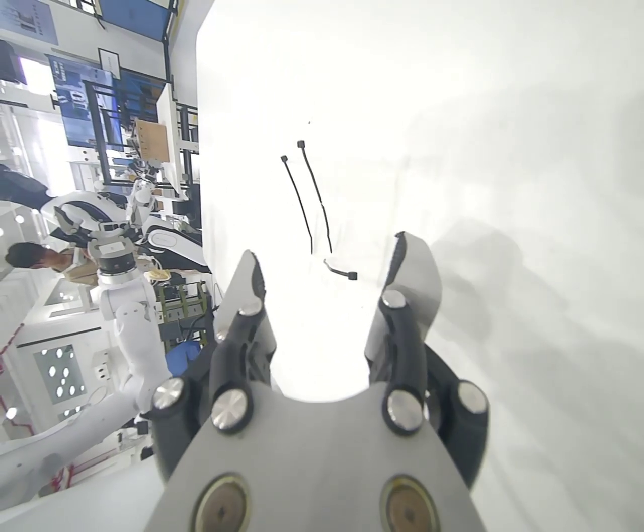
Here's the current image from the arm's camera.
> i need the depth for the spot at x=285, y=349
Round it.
~13 inches
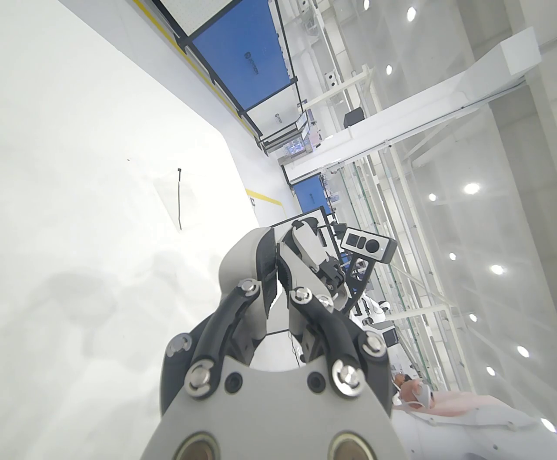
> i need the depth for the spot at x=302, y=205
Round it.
~186 inches
